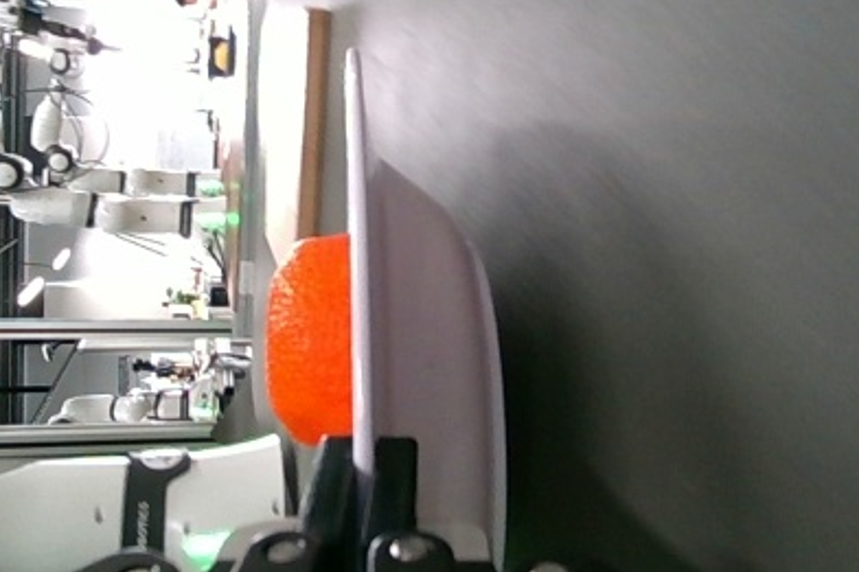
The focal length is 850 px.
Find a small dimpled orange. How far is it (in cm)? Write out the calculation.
Location: (310, 305)
Edges: (307, 240), (310, 444)
Apparent size = √((310 − 307)² + (444 − 240)²) = 204 px
Physical size ≈ 5.5 cm
Depth = focal length × physical size ÷ apparent size = 850 × 5.5 ÷ 204 = 22.9 cm
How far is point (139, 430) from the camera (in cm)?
141.8
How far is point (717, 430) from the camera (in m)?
0.152
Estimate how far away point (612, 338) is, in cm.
19.1
